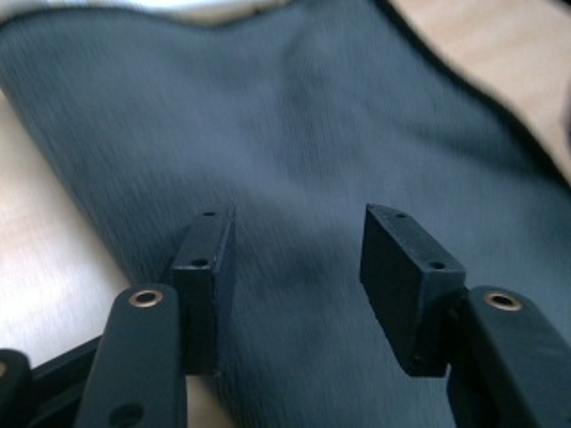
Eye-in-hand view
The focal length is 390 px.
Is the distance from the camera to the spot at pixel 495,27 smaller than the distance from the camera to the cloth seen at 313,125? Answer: No
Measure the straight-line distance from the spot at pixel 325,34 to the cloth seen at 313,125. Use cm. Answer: 5.9 cm
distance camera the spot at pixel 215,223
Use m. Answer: 0.089 m
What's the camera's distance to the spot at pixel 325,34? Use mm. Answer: 199 mm
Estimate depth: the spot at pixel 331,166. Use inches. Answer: 6.5 in
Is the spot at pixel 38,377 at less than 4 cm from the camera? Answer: No
